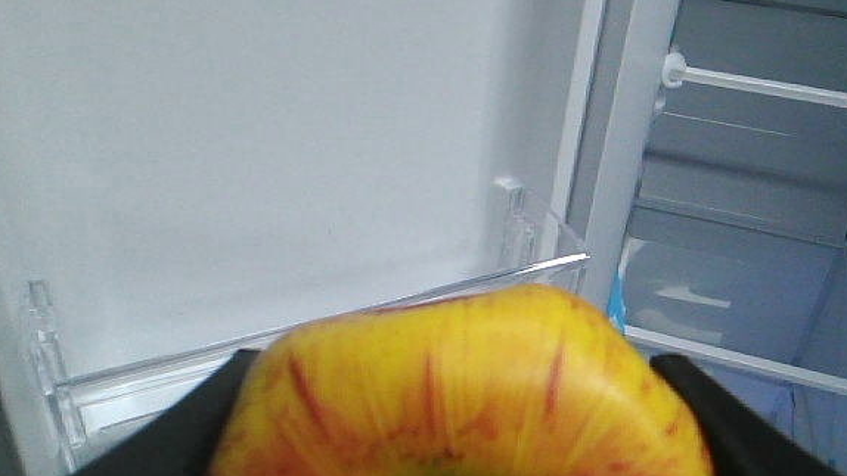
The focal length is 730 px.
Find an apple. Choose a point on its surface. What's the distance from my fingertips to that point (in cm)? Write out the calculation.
Where the fingertips would meet: at (465, 404), depth ≈ 12.0 cm
Apple: at (477, 445), depth ≈ 8.2 cm
Ahead = object depth − fingertip depth = 8.2 − 12.0 = -3.8 cm
Right of the fingertips ≈ 0.1 cm
Down from the fingertips ≈ -0.5 cm
Distance = √(ahead² + right² + down²) = √((-3.8)² + 0.1² + (-0.5)²) = 3.8 cm
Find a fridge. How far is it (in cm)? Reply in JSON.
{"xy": [287, 109], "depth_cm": 36.1}
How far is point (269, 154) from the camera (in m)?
0.37
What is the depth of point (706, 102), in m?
1.01
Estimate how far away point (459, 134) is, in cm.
42.7
